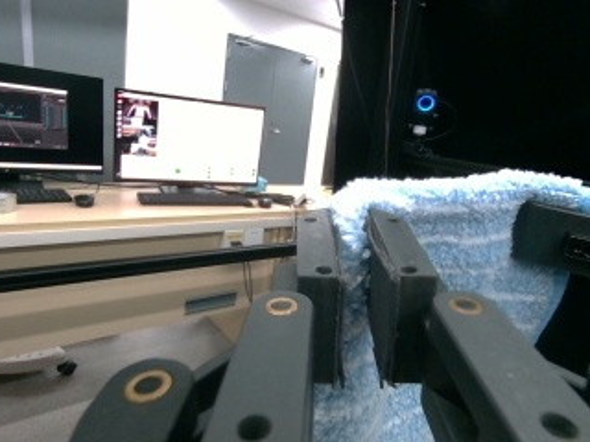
range to the spot at pixel column 406, row 76 (m)	1.33
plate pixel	Plate not found
